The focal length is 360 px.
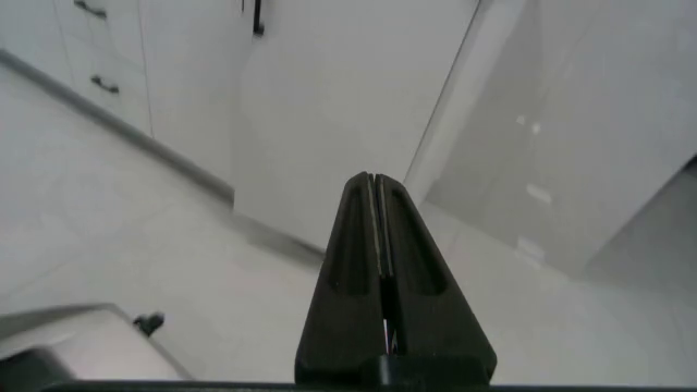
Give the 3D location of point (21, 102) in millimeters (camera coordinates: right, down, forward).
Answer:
(-1224, -348, 1322)

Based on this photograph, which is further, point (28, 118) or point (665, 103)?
point (28, 118)

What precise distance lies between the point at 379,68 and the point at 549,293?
3.100 ft

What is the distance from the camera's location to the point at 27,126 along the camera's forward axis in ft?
4.023

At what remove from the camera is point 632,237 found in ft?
4.946

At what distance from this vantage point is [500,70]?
1076 mm

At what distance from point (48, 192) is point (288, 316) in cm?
79.7

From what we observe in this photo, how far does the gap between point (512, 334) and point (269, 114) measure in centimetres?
87.2

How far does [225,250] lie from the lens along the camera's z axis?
989 millimetres

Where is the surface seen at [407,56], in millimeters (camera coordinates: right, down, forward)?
(104, -241, 614)

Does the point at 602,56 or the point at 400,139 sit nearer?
the point at 400,139

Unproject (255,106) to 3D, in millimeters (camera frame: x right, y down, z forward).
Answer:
(-219, -212, 844)

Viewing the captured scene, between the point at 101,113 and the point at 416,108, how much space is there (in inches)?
51.26

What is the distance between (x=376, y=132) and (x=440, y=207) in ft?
2.545

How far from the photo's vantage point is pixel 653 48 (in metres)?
0.886

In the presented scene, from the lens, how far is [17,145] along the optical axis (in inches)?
45.15

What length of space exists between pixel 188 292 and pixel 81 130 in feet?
2.763

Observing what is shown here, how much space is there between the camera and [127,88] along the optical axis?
42.61 inches

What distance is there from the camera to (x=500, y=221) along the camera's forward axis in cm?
130.5

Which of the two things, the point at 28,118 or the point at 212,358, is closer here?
the point at 212,358

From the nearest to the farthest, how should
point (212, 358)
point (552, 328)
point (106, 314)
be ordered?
point (106, 314) < point (212, 358) < point (552, 328)

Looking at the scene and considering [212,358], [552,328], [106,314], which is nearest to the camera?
[106,314]

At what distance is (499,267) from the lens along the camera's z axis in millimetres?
1186
